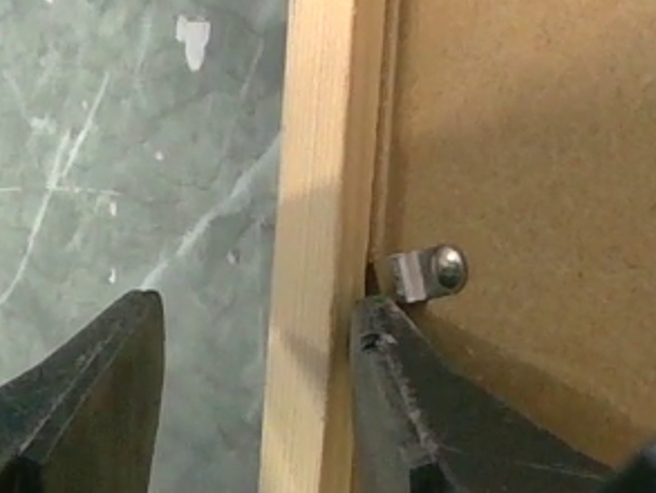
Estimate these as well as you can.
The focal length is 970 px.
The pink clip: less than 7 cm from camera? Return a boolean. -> not in this picture
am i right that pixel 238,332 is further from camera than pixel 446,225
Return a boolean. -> true
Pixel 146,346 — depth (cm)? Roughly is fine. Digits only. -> 13
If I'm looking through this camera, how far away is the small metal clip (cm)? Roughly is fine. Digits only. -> 15
